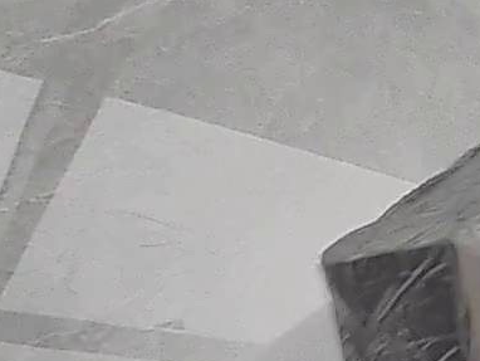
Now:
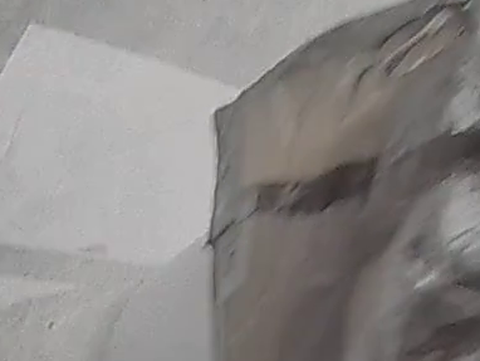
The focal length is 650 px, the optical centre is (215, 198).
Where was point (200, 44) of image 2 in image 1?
[255, 147]
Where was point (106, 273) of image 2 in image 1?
out of view
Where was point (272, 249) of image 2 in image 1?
moved
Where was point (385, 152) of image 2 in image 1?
moved
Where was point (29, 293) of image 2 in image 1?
out of view
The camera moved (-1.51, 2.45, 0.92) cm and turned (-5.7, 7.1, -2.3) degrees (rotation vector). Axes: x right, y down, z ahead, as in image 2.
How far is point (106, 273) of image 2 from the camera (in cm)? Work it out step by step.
Match in image 1: out of view, so can't triangulate
Estimated depth ≈ 33.4 cm
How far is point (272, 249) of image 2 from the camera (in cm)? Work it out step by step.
Match in image 1: it moved, so can't triangulate
Estimated depth ≈ 15.5 cm
